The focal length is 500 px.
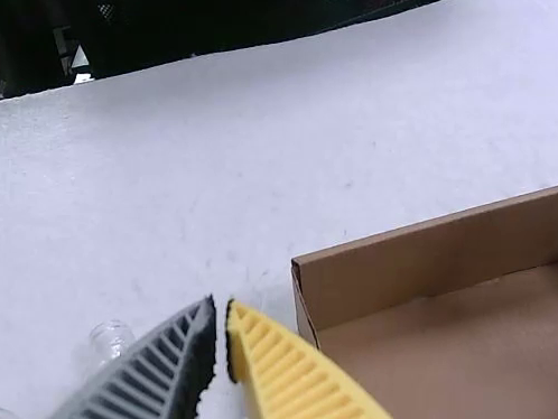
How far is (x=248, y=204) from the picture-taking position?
0.302 metres

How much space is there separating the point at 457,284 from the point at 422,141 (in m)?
0.124

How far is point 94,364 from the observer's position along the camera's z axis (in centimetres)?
22.8

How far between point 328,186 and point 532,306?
126 millimetres

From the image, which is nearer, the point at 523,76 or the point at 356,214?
the point at 356,214

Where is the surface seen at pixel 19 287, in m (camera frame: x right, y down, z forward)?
(-0.139, 0.042, 0.264)

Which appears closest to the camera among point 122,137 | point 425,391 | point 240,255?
point 425,391

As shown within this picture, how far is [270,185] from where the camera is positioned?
313 mm

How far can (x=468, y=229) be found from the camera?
0.700ft

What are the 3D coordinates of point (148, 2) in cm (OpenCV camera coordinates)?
(-11.7, -18.5, 45.7)

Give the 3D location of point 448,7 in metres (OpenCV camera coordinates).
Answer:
(0.152, -0.181, 0.475)

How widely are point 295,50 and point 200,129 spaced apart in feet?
0.415

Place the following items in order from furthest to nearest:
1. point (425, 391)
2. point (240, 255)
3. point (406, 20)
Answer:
point (406, 20) → point (240, 255) → point (425, 391)

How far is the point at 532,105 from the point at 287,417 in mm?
337

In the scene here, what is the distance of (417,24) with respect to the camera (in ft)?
1.495

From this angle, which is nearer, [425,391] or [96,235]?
[425,391]

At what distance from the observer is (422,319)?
0.769 ft

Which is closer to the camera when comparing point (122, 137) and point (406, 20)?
point (122, 137)

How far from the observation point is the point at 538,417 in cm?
20.1

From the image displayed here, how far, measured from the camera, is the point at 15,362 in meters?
0.231

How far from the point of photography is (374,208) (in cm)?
29.5

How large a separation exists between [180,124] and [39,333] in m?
0.179

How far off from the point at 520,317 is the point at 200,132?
0.229 m
